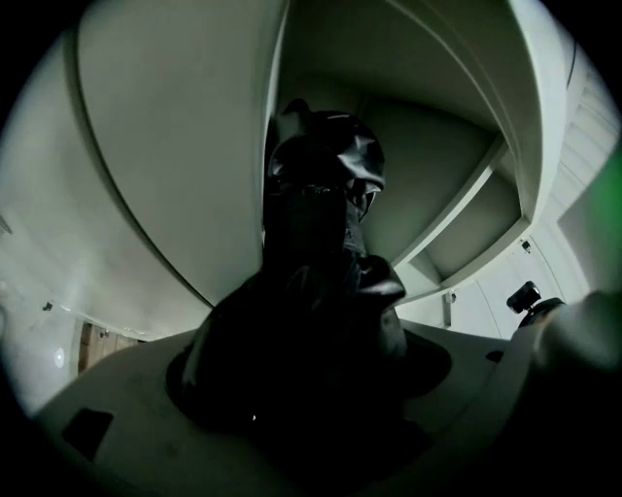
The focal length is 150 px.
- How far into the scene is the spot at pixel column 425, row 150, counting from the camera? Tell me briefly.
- 14.8 cm.
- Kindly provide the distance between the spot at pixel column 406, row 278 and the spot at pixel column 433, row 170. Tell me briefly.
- Around 24.2 cm, point to point.
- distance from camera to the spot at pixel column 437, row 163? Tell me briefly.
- 13.3 cm or so.
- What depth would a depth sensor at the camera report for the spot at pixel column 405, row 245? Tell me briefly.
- Close to 19.2 cm.
